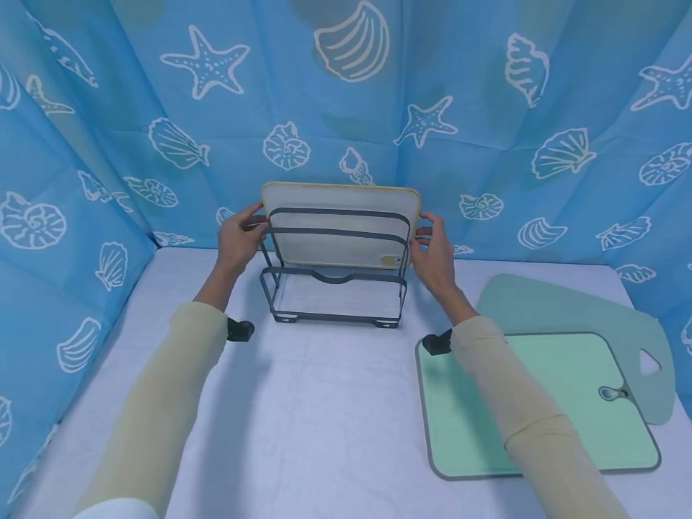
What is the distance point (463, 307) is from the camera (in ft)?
1.627

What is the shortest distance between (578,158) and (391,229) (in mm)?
325

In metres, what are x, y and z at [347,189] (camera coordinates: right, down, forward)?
(0.004, -0.122, 0.561)

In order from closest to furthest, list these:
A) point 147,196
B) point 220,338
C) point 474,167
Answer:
point 220,338
point 474,167
point 147,196

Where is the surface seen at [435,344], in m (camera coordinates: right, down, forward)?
(0.128, 0.135, 0.503)

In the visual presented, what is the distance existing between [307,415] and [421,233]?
15.08 inches

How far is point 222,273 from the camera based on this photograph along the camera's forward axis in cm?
51.2

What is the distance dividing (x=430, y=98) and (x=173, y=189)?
470 mm

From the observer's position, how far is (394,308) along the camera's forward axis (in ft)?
2.355

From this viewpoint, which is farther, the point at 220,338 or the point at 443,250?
the point at 443,250

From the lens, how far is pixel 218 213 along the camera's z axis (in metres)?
0.696

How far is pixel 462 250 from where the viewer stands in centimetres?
74.0

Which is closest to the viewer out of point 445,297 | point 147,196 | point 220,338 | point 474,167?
point 220,338

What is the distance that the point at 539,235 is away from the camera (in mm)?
687

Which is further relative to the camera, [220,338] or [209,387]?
[209,387]

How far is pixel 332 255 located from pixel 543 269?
45.2 centimetres

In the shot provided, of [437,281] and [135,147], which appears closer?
[437,281]

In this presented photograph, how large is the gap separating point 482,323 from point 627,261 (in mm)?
536

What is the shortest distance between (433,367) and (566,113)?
47.8 centimetres

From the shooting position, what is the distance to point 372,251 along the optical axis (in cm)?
66.1

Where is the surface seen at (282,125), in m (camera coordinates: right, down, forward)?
(-0.095, -0.222, 0.544)

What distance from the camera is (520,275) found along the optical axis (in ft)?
2.361

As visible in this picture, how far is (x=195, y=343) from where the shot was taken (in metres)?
0.403
